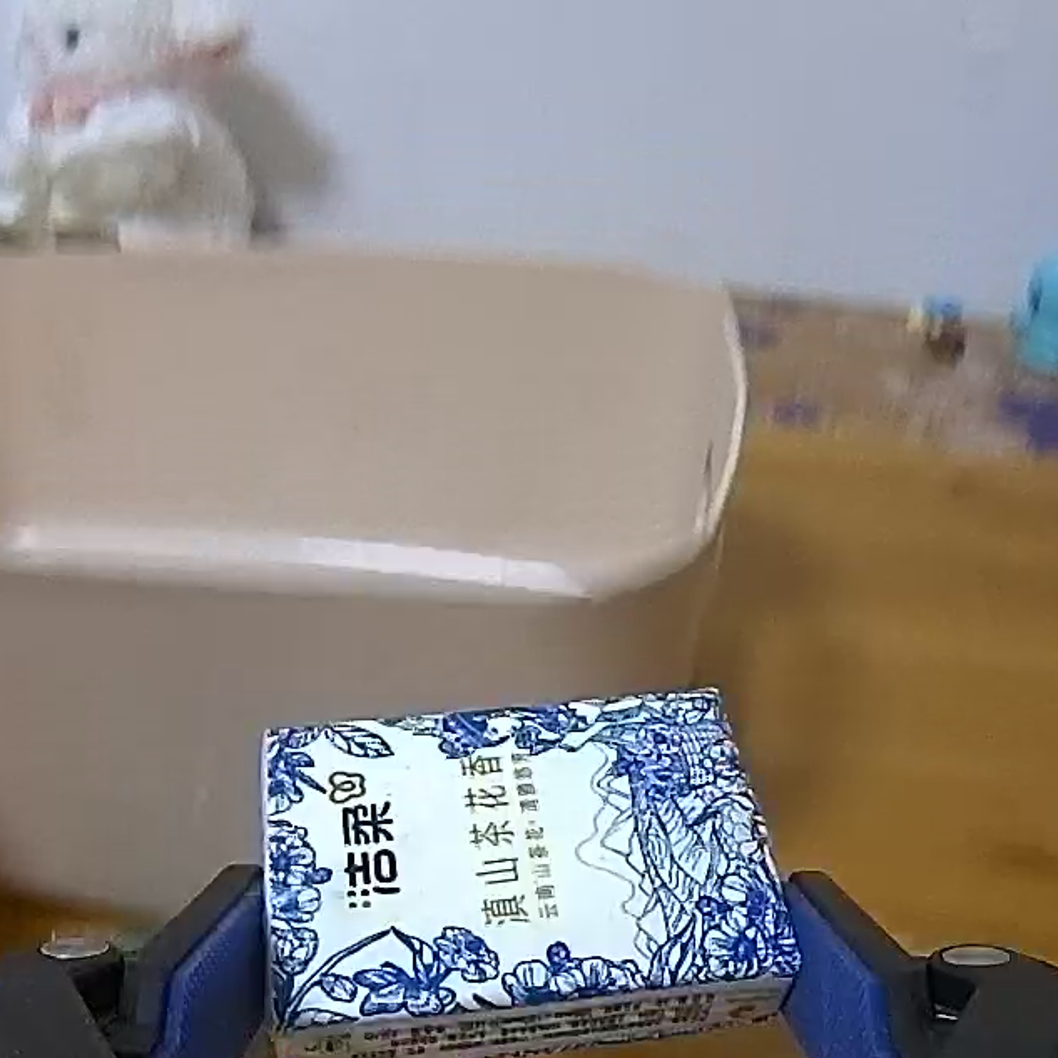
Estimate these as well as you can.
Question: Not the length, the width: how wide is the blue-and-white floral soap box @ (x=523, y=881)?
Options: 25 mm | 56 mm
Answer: 56 mm

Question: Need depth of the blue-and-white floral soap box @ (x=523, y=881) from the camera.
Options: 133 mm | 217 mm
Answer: 133 mm

